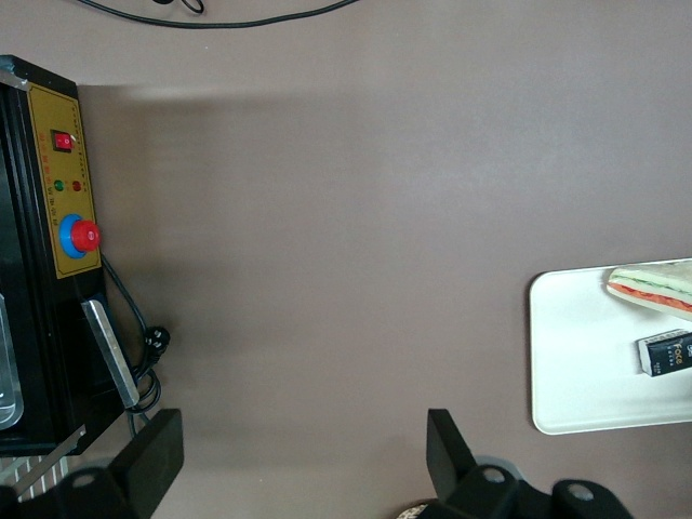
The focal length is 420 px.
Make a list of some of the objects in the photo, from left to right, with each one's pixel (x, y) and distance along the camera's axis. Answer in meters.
1. white rectangular tray: [587, 374]; 0.635 m
2. sandwich: [666, 288]; 0.536 m
3. small black box: [669, 351]; 0.605 m

